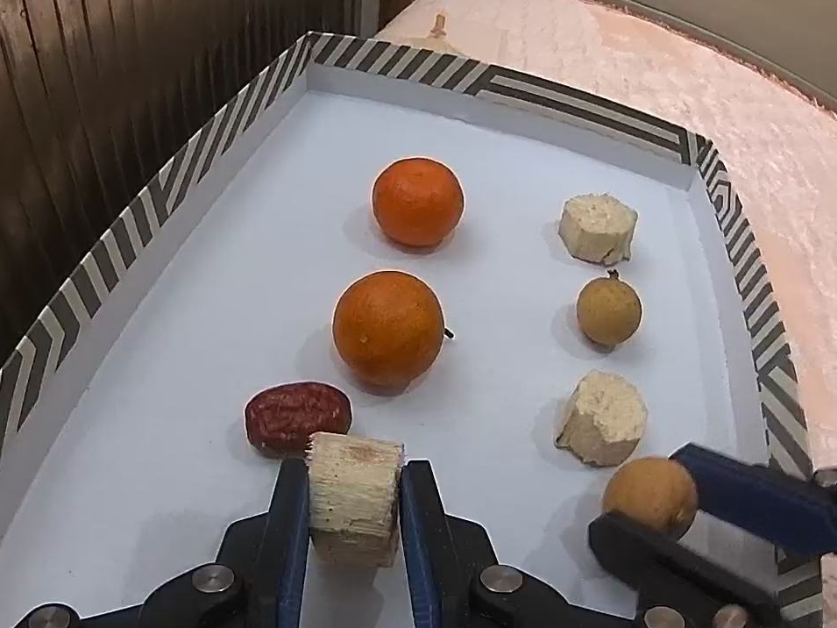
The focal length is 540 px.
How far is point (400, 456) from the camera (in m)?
0.119
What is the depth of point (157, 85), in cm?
34.2
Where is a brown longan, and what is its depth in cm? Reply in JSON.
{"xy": [607, 309], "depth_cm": 16.3}
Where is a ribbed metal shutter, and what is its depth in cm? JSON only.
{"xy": [10, 41], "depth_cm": 20.4}
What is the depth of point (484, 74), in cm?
23.9
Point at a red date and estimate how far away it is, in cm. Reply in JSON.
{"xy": [296, 416], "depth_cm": 13.8}
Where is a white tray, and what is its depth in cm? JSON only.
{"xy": [150, 217], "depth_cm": 16.6}
